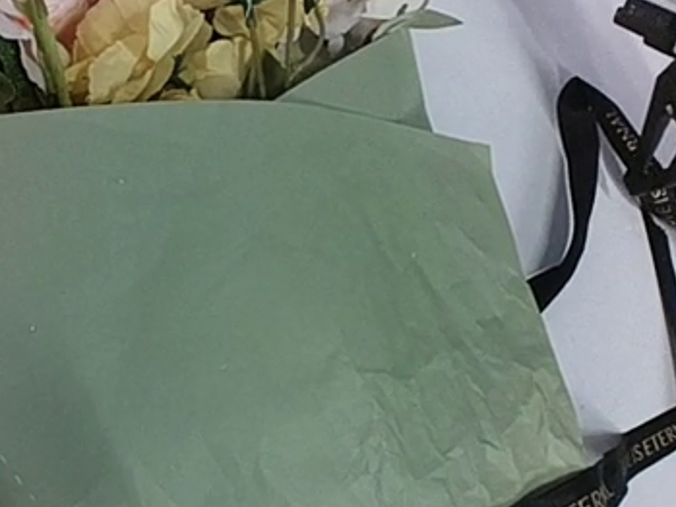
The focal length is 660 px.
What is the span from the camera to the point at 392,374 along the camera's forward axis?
0.691ft

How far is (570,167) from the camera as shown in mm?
393

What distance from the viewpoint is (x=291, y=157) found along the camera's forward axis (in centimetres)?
21.0

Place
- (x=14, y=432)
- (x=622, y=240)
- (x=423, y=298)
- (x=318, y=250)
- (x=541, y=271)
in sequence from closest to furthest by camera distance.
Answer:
(x=14, y=432) < (x=318, y=250) < (x=423, y=298) < (x=541, y=271) < (x=622, y=240)

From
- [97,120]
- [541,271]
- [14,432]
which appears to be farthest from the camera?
[541,271]

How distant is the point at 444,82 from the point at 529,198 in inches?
3.16

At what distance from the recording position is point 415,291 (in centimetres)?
23.0

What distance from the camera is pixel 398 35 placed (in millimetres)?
278

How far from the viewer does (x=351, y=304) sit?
0.209m

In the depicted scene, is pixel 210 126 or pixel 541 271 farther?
pixel 541 271

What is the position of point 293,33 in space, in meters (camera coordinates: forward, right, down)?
(0.242, -0.016, -0.084)

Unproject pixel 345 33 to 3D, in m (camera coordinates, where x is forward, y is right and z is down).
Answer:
(0.256, 0.004, -0.088)

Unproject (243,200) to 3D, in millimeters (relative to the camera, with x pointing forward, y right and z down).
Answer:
(198, -29, -16)

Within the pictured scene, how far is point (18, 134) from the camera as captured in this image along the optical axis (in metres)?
0.170

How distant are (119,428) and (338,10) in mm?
168

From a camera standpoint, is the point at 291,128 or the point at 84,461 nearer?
the point at 84,461

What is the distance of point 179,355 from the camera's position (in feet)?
0.593

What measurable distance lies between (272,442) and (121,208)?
8.1cm

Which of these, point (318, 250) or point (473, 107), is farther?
point (473, 107)

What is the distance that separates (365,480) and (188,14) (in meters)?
0.174

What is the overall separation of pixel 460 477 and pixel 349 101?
139 millimetres

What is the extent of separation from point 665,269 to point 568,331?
0.126m

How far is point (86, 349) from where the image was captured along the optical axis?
0.171m
